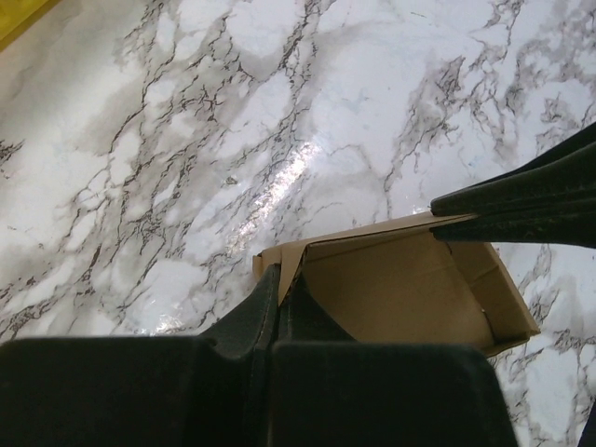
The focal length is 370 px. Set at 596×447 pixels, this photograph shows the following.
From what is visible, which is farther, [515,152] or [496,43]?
[496,43]

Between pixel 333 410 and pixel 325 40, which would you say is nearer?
pixel 333 410

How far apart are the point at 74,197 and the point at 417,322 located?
7.92 inches

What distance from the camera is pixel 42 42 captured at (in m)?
0.217

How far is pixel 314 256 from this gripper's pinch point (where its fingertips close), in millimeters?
59

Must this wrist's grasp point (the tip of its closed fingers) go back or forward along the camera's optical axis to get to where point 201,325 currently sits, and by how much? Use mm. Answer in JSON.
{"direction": "forward", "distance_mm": 50}

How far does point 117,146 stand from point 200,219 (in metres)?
0.065

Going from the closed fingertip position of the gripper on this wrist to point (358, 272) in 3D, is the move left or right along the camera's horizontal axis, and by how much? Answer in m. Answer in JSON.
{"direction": "right", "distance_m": 0.039}

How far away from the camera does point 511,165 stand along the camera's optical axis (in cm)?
26.8

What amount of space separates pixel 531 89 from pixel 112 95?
1.013 feet

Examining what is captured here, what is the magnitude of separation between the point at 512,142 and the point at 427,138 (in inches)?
2.82

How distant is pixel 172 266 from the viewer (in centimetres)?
20.3

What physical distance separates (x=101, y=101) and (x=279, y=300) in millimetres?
186

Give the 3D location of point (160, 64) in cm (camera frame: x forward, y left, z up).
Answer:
(22.9, 8.9, 10.3)

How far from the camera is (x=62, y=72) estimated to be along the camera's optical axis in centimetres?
21.6

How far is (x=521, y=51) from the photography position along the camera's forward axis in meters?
0.297

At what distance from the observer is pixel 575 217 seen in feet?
0.264

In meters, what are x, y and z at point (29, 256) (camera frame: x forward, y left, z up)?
(0.190, 0.143, -0.015)

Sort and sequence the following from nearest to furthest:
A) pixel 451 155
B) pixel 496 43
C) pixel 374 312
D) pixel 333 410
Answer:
pixel 333 410
pixel 374 312
pixel 451 155
pixel 496 43

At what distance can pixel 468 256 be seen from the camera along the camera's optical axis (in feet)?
0.628

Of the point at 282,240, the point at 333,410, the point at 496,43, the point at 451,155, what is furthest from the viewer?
the point at 496,43

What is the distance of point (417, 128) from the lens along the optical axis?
0.847 ft

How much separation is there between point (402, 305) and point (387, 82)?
0.161 meters

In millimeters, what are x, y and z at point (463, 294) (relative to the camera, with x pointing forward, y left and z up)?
(196, -88, -36)

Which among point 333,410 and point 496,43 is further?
point 496,43

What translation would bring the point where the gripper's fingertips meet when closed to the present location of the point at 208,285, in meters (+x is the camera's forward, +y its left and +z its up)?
(0.056, 0.046, -0.014)

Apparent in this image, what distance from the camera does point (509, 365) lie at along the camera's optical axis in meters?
0.232
